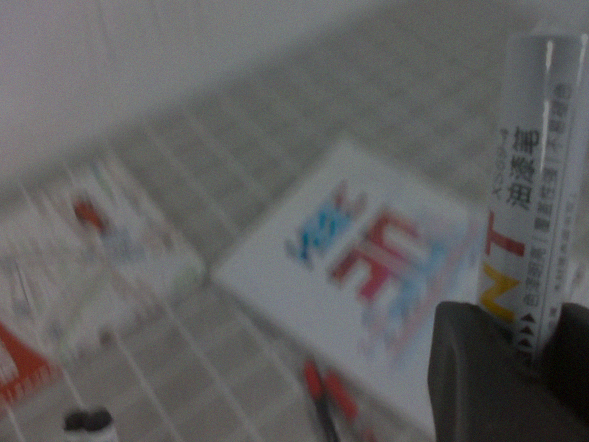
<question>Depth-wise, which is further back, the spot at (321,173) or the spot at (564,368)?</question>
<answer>The spot at (321,173).</answer>
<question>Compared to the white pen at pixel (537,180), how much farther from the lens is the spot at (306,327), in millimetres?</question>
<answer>About 392 millimetres.</answer>
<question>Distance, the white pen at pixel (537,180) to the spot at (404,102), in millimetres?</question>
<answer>About 607 millimetres.</answer>
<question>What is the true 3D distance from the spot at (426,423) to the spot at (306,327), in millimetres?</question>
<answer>About 121 millimetres.</answer>
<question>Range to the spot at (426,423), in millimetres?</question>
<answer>About 438 millimetres.</answer>
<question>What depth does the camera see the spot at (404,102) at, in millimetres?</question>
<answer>About 687 millimetres.</answer>
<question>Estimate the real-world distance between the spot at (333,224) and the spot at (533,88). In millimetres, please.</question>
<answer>About 468 millimetres.</answer>
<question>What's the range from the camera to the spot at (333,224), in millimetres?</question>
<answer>About 565 millimetres.</answer>
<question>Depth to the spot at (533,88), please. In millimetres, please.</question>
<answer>About 98 millimetres.</answer>
